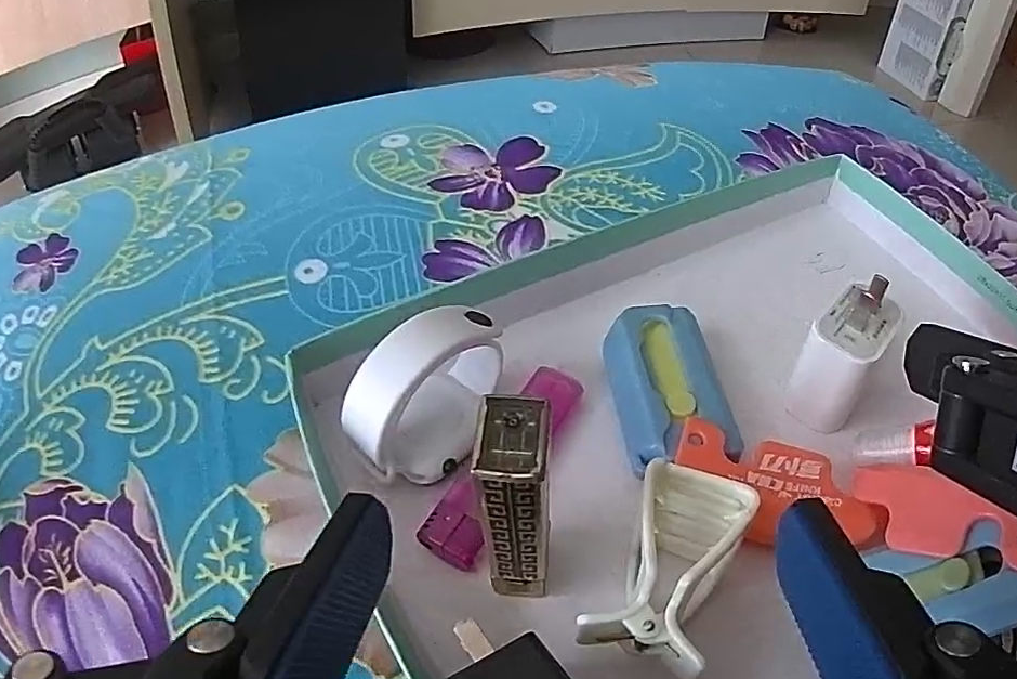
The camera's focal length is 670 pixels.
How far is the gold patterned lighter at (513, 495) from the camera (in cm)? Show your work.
Real span ≈ 1.5 cm
Opposite edges: (478, 495), (547, 496)
Apparent span = √((547 − 478)² + (496 − 495)²) = 69 px
Distance from the camera = focal length × real span / apparent span = 670 × 1.5 / 69 = 14.6 cm
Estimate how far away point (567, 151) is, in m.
0.35
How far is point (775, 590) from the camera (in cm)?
19.6
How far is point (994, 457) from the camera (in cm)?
9.6
